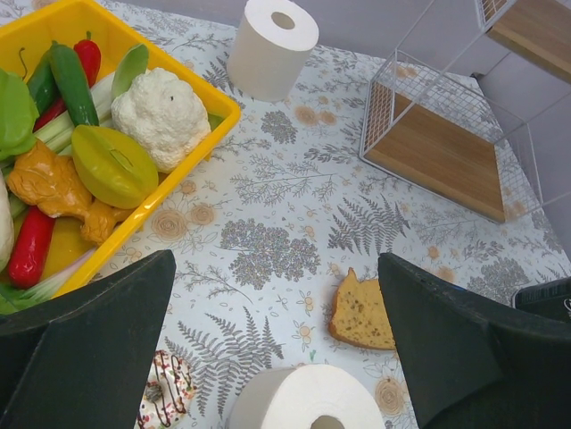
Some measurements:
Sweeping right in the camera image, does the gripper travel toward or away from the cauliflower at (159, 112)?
away from
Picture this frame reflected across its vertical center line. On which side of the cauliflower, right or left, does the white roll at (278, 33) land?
left
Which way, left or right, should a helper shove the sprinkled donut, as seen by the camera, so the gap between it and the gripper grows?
left
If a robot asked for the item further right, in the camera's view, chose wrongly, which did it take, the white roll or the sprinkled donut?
the sprinkled donut
